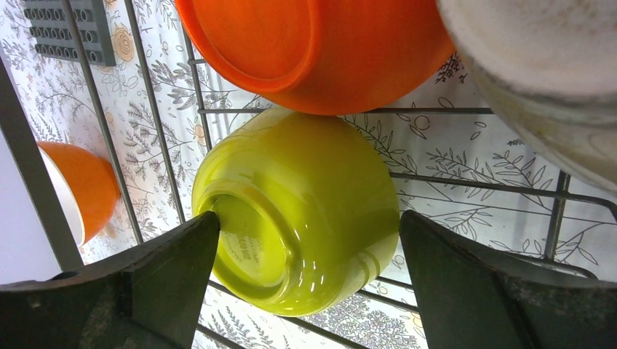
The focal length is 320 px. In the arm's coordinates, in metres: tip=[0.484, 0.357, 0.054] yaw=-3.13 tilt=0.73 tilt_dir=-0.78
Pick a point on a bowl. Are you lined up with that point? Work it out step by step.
Bowl: pixel (298, 193)
Where the gripper would land if it went straight down: (309, 216)
Gap right in the picture ≈ 0.009 m, ignoring height (the point only appears left of the landing spot because of the viewpoint)
Gap up in the picture ≈ 0.023 m
Picture right, in the arm's axes = (cos(yaw), sin(yaw)) = (cos(-3.13), sin(-3.13)) = (-1.000, -0.012)
Picture up, in the arm's axes = (-sin(yaw), cos(yaw)) = (0.012, -1.000)
Move = gap right · picture right + gap up · picture up = 0.009 · (-1.000, -0.012) + 0.023 · (0.012, -1.000) = (-0.009, -0.023) m
New position = tip + move = (0.484, 0.357) + (-0.009, -0.023) = (0.475, 0.334) m
Length of the move = √((-0.009)² + (-0.023)²) = 0.025 m
Lined up (within 0.02 m)? 0.025 ≥ 0.02, so no
